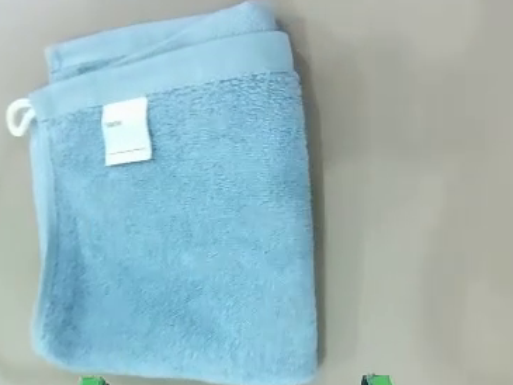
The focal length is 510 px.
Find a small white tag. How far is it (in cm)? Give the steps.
Position in the image: (125, 131)
Endpoints: (123, 101), (129, 162)
Size in pixels = sqrt((129 - 123)^2 + (162 - 101)^2) = 61 px
Actual size: about 3.4 cm
Depth = focal length * actual size / size in pixels = 510 * 3.4 / 61 = 28.4 cm
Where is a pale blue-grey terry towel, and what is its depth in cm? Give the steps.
Position in the image: (179, 271)
Endpoints: (170, 19), (174, 376)
Size in pixels = sqrt((174 - 170)^2 + (376 - 19)^2) = 357 px
Actual size: about 19.4 cm
Depth = focal length * actual size / size in pixels = 510 * 19.4 / 357 = 27.7 cm
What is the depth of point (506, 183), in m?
0.196
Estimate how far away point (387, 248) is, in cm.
22.9
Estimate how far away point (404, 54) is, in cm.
20.4
